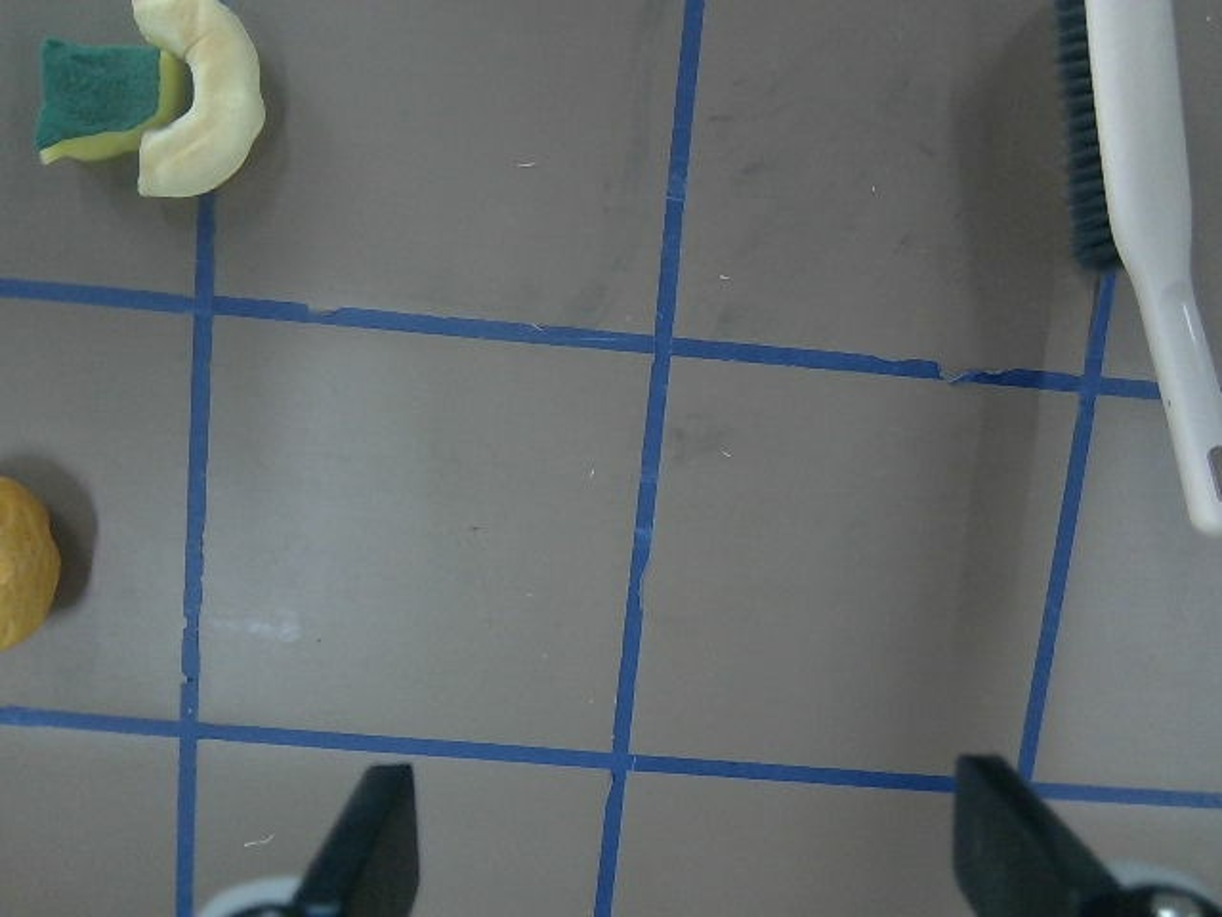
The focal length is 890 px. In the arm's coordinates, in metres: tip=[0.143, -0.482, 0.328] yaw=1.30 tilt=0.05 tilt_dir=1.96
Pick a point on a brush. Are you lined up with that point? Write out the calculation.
Brush: at (1146, 191)
Spot straight below the gripper: (618, 522)
Error right in the image ≈ 0.252 m
Error up in the image ≈ 0.160 m
Image right, in the arm's axes = (cos(yaw), sin(yaw)) = (cos(1.30), sin(1.30)) = (0.267, 0.964)
Image up, in the arm's axes = (-sin(yaw), cos(yaw)) = (-0.964, 0.267)
Move = error right * image right + error up * image up = 0.252 * (0.267, 0.964) + 0.160 * (-0.964, 0.267) = (-0.087, 0.286) m
Goal = tip + move = (0.143, -0.482) + (-0.087, 0.286) = (0.056, -0.196) m
Length of the move = sqrt((-0.087)^2 + 0.286^2) = 0.299 m
Lined up (within 0.02 m)? 0.299 >= 0.02, so no
